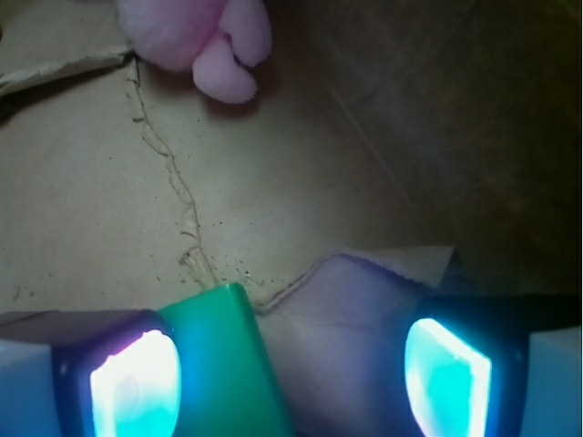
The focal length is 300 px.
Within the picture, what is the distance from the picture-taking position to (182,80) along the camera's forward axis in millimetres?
111

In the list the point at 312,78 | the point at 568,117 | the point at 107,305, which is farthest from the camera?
the point at 312,78

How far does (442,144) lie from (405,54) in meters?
0.030

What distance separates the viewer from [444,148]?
0.090m

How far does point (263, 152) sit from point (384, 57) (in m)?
0.051

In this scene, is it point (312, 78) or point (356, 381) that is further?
point (312, 78)

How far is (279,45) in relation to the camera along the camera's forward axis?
0.115 metres

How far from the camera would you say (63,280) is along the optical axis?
91 mm

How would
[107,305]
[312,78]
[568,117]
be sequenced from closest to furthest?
[568,117]
[107,305]
[312,78]

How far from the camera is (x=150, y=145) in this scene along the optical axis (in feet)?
0.339

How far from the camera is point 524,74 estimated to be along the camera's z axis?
0.068 metres

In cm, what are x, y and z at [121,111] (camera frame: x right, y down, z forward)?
(-5.6, -4.0, 10.6)

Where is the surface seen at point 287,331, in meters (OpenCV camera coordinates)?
(0.003, 0.032, 0.086)

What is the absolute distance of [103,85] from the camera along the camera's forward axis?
10.8 centimetres

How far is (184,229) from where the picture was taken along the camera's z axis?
9.6cm

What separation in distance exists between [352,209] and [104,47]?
0.114m

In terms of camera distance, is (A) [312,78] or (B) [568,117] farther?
(A) [312,78]

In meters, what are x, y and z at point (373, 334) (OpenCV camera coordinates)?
(0.027, 0.032, 0.084)

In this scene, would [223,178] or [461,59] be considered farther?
[223,178]

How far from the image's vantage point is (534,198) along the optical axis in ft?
0.250

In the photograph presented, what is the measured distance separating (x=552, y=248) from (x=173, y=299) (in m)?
0.110

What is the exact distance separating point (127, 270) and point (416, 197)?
0.095 m
